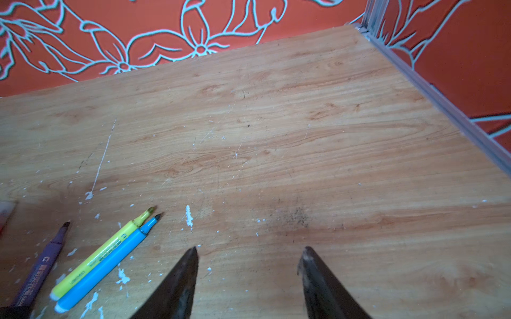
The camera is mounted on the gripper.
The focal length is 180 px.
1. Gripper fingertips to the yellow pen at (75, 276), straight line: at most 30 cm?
Yep.
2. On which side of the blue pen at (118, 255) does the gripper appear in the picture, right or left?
Right.
